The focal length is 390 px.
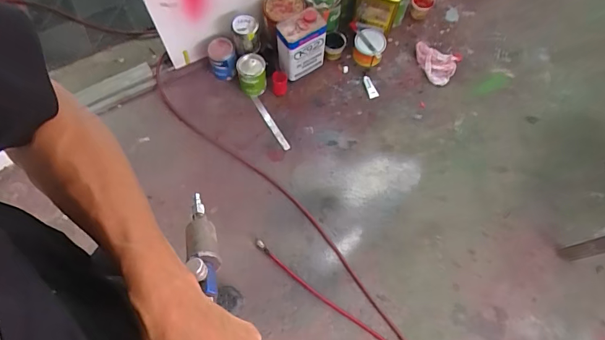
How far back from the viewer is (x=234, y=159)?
156.7 centimetres

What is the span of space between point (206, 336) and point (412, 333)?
1.150 metres

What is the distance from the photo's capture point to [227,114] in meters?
1.659

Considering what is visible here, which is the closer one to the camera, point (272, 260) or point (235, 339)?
point (235, 339)

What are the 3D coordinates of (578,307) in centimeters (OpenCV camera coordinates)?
(91.6, 45.8, 134.0)

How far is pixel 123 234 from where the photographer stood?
31.1 cm

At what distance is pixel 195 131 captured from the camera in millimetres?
1643

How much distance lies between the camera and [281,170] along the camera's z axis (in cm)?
152.0

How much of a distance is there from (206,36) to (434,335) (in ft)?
4.824

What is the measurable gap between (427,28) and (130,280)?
187.7 cm

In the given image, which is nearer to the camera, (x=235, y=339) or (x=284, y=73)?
(x=235, y=339)

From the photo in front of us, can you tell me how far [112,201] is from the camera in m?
0.328

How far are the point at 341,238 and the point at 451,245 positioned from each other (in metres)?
0.383

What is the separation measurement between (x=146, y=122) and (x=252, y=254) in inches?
30.80

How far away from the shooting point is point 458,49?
175.9cm

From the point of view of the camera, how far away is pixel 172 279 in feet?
1.042

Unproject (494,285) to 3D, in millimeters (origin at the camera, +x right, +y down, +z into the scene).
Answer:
(654, 396, 1365)

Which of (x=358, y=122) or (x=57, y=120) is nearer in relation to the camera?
(x=57, y=120)

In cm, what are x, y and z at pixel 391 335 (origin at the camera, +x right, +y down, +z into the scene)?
(28.8, 54.0, 128.9)

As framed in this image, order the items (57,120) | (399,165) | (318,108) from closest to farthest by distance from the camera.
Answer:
(57,120), (399,165), (318,108)

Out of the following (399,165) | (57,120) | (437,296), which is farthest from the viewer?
(399,165)

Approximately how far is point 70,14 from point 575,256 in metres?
2.597

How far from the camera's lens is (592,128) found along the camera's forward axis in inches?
61.74
